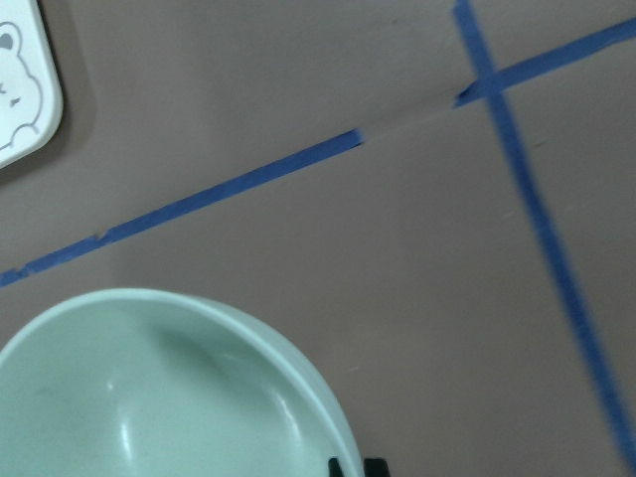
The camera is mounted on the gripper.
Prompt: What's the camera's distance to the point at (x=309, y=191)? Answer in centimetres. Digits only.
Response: 26.7

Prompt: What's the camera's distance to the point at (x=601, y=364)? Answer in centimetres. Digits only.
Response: 22.3

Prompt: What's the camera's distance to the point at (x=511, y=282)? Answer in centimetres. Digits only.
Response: 23.5

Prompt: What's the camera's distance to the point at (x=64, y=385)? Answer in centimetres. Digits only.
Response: 18.6

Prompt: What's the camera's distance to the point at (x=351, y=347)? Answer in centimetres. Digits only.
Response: 26.1

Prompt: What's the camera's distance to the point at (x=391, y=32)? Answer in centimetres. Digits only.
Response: 25.0

